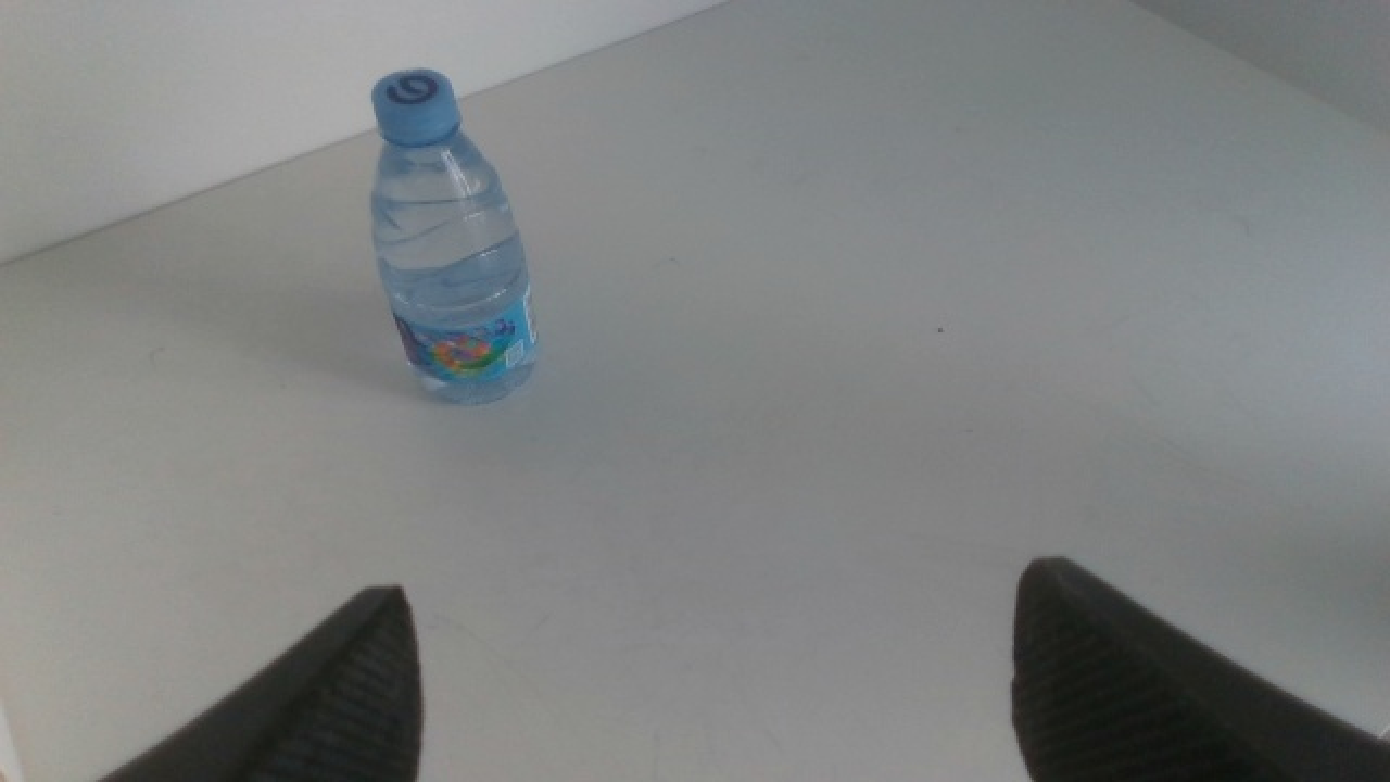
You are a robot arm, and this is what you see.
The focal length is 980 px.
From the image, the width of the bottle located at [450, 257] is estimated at 0.06m.
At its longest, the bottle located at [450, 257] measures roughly 0.16m.
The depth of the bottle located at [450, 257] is 0.41m.
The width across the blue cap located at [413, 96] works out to 0.03m.
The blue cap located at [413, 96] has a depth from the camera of 0.38m.
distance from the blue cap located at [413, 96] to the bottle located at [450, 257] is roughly 0.07m
